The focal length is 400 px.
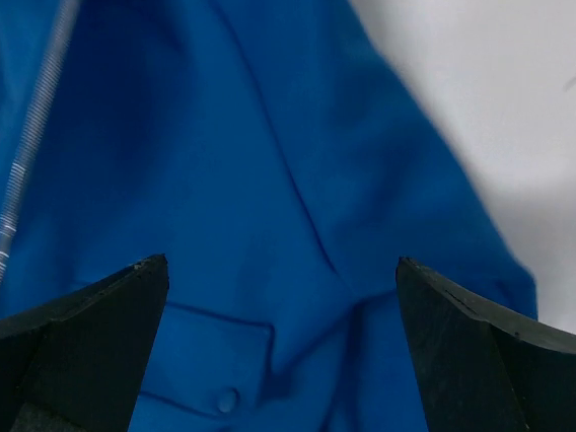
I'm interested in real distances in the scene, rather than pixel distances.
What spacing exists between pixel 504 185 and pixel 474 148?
0.032m

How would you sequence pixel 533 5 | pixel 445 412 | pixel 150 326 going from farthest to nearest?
pixel 533 5
pixel 150 326
pixel 445 412

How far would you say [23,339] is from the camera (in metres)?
0.074

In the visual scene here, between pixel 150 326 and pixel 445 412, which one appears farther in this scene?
pixel 150 326

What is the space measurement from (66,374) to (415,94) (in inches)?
10.53

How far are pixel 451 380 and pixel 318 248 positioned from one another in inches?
6.16

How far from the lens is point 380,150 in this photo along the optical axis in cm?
25.2

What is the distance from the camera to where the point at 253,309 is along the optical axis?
274 mm

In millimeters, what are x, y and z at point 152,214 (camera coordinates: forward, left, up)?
(325, 110, 1)

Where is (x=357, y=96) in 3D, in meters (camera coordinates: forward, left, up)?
(0.254, -0.045, 0.077)

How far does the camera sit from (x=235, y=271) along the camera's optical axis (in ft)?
0.933

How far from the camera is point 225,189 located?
11.75 inches

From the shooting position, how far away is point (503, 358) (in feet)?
0.235

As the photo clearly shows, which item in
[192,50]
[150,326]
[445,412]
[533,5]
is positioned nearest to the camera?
[445,412]

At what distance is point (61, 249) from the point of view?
31.0 centimetres

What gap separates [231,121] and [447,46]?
0.536 feet

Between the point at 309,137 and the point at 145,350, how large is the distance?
6.59 inches

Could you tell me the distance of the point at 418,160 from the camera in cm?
25.3

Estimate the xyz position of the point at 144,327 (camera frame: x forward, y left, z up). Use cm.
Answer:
(12.8, 4.6, -3.5)

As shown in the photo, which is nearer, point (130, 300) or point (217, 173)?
point (130, 300)

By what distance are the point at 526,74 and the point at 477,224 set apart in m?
0.108

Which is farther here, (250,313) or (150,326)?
(250,313)

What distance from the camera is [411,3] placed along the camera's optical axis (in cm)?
28.1
